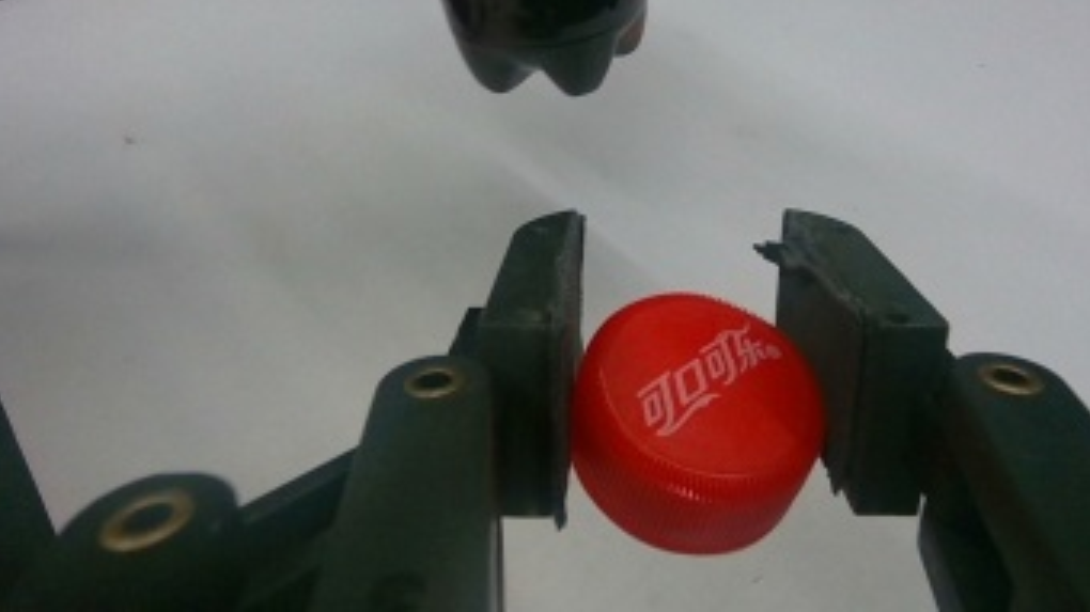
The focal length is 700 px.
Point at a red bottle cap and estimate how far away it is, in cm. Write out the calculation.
Pixel: (697, 424)
Edge pixels: (634, 537), (747, 310)
Size in the image = sqrt((747 - 634)^2 + (537 - 310)^2) = 254 px
Physical size: about 3.1 cm
Depth = focal length * physical size / size in the image = 700 * 3.1 / 254 = 8.5 cm
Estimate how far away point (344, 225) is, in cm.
28.6
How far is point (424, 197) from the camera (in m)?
0.29
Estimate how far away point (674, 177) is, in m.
0.29
